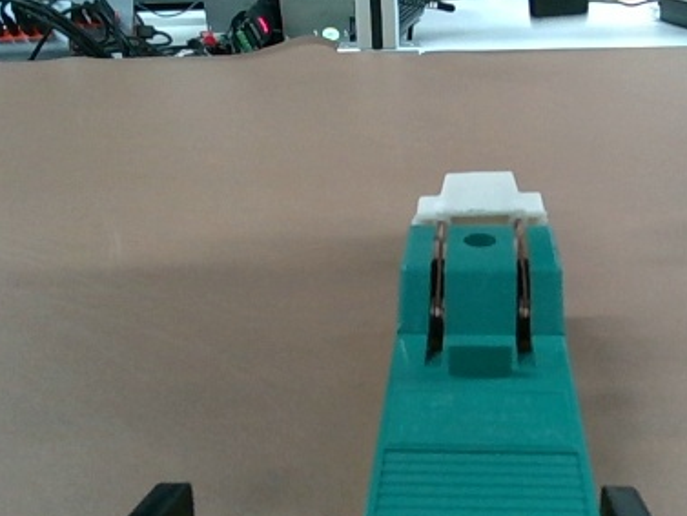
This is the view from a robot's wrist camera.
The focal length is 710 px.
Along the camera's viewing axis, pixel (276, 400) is 8.3 in out.
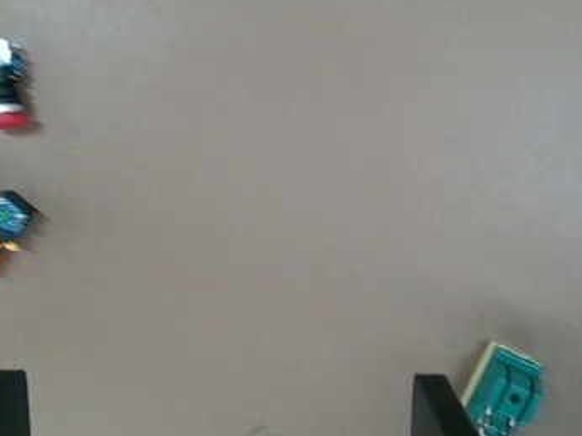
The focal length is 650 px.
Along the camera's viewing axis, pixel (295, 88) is 23.0 in out.
